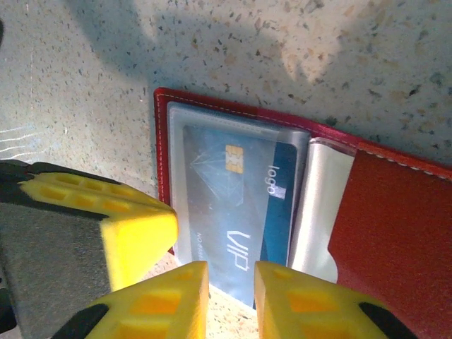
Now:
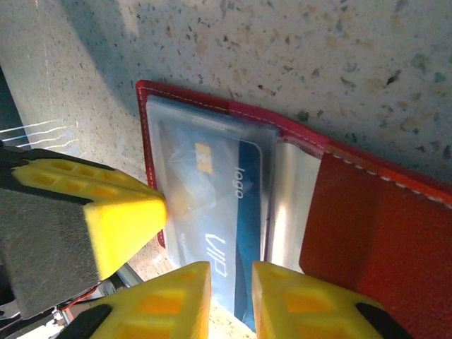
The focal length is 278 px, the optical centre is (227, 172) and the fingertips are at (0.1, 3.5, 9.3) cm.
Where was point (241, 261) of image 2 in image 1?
[267, 254]
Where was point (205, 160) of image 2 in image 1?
[235, 161]
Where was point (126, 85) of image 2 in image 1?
[137, 91]
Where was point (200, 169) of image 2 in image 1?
[229, 169]
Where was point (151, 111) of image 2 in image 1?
[176, 117]
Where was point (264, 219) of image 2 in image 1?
[293, 211]
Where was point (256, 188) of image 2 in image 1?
[290, 183]
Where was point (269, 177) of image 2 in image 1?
[299, 174]
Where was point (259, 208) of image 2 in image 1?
[290, 201]
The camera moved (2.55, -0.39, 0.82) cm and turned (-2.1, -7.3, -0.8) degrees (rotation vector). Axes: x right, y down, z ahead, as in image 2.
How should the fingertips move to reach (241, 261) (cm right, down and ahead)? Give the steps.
Same point in image 1: (267, 254)
Lens distortion: small
With the camera's turn undone = (267, 254) rotated by (2.1, 7.3, 0.8) degrees = (302, 246)
Parallax in x = 302 - 241 = 61 px
Pixels from centre = 302 - 227 = 75 px
Depth = (focal length × move right - pixels from centre × move ahead) / parallax = (278 × 2.55 - 75 × 0.82) / 61 = (708.9 - 61.5) / 61 = 647.4 / 61 = 10.6 cm
Right of the camera = (x - centre x) × depth / focal length = (241 - 227) × 10.6 / 278 = 0.5 cm
Down from the camera = (y - centre y) × depth / focal length = (261 - 172) × 10.6 / 278 = 3.4 cm
Offset = (right, down, depth) - fingertips = (0.5, 3.4, 10.6) - (0.1, 3.5, 9.3) = (0.4, -0.1, 1.3) cm
Would the fingertips close on that exact spot? maybe
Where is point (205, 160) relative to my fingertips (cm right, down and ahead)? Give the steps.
Same point in image 1: (235, 161)
Lens distortion: small
With the camera's turn undone = (235, 161) rotated by (2.1, 7.3, 0.8) degrees = (271, 151)
Parallax in x = 271 - 205 = 66 px
Pixels from centre = 271 - 227 = 44 px
Depth = (focal length × move right - pixels from centre × move ahead) / parallax = (278 × 2.55 - 44 × 0.82) / 66 = (708.9 - 36.08) / 66 = 672.82 / 66 = 10.2 cm
Right of the camera = (x - centre x) × depth / focal length = (205 - 227) × 10.2 / 278 = -0.8 cm
Down from the camera = (y - centre y) × depth / focal length = (160 - 172) × 10.2 / 278 = -0.4 cm
Offset = (right, down, depth) - fingertips = (-0.8, -0.4, 10.2) - (0.1, 3.5, 9.3) = (-0.9, -3.9, 0.9) cm
Would the fingertips close on that exact spot? no
